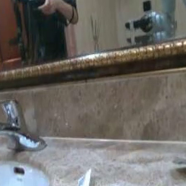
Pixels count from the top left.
From the lens, the spot at 83,182 is about 44.1 centimeters away.
Measured from the camera, the spot at 27,76 is 76.9 centimeters away.
The Euclidean distance from the spot at 133,125 to the spot at 152,25 measures 70.4 centimeters.
The camera sees the spot at 133,125 at a depth of 59.6 centimeters.
The camera sees the spot at 152,25 at a depth of 119.6 centimeters.
From where the picture was taken, the spot at 24,49 is about 168.0 centimeters away.
The distance between the lens and the spot at 88,122 is 66.7 centimeters.
The spot at 160,91 lies at roughly 55.1 centimeters from the camera.
